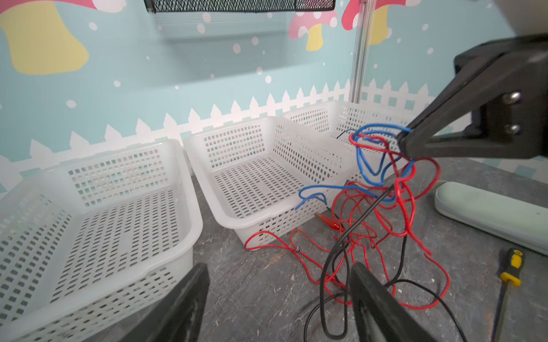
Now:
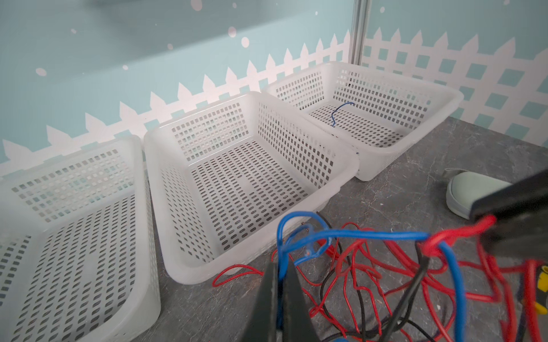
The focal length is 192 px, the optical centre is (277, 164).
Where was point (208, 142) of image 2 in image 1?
[231, 154]
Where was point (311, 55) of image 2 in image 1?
[319, 95]
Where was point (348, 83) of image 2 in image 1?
[349, 117]
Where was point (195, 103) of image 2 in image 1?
[222, 121]
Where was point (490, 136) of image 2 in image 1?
[469, 163]
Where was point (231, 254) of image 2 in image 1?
[267, 211]
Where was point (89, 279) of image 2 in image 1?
[125, 251]
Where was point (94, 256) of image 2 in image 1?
[129, 234]
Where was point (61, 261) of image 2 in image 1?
[98, 237]
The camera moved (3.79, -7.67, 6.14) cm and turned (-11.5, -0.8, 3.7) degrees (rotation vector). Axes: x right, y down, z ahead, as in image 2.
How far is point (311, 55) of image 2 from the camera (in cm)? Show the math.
Match in image 1: (319, 95)
Lens distortion: small, but non-square pixels can throw off triangulation
Depth ~ 59.1 cm
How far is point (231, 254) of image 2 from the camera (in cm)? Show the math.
Match in image 1: (267, 211)
Lens distortion: small, but non-square pixels can throw off triangulation
Depth ~ 18.9 cm
